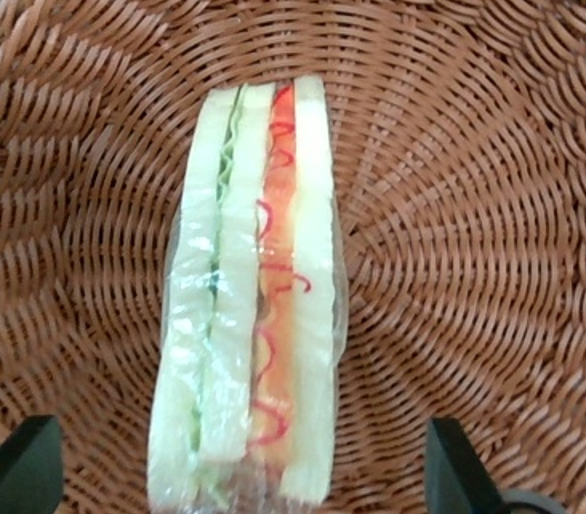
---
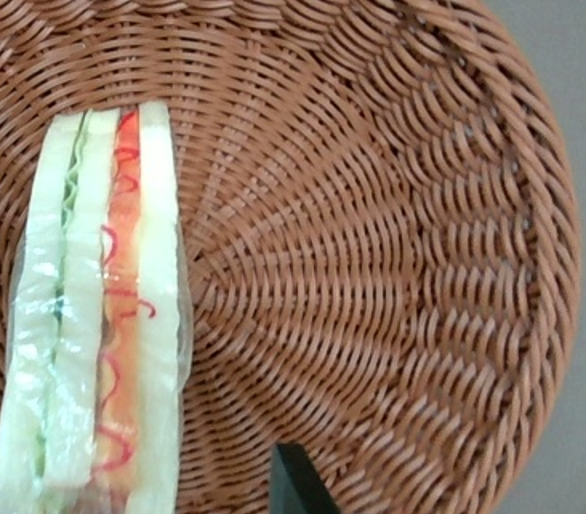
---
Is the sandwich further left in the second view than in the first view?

yes

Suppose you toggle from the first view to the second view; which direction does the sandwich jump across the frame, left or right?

left

